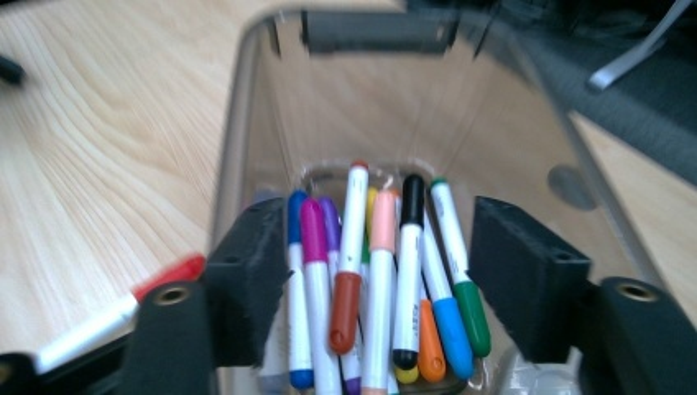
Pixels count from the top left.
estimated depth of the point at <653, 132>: 51 inches
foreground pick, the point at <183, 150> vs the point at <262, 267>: the point at <262, 267>
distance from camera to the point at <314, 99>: 10 inches
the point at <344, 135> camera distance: 11 inches
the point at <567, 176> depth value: 7 inches
